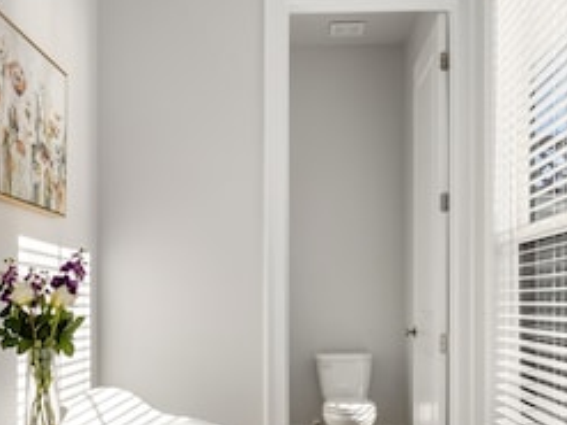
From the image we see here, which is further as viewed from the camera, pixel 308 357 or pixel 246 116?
pixel 308 357

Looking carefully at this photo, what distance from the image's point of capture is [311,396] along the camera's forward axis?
214 inches

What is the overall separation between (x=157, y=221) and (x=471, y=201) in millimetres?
1331

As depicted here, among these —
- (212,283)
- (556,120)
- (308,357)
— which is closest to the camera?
(556,120)

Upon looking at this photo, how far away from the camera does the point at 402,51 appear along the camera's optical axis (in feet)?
18.3

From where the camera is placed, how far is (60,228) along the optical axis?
294 cm

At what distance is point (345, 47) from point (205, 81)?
7.75ft

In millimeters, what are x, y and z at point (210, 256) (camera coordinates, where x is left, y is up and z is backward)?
(313, -191, -3380)

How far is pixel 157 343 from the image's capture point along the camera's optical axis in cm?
336

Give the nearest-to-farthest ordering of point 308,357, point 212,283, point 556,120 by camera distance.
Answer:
1. point 556,120
2. point 212,283
3. point 308,357

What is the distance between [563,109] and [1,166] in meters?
1.64

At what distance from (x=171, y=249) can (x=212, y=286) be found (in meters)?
0.24

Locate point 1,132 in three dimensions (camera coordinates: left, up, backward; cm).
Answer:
(83, 23, -236)

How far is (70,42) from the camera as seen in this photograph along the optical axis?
10.3 ft

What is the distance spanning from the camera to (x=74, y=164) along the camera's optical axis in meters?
3.14

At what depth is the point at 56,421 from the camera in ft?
7.48

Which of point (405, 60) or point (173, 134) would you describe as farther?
point (405, 60)

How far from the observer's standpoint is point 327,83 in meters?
5.62

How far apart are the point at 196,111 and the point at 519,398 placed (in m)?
1.77

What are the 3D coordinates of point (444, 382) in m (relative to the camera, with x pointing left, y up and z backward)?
(-0.70, -0.75, -3.42)

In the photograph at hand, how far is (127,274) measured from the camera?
340cm

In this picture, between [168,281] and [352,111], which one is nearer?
[168,281]

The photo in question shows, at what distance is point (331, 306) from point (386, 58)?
176 centimetres
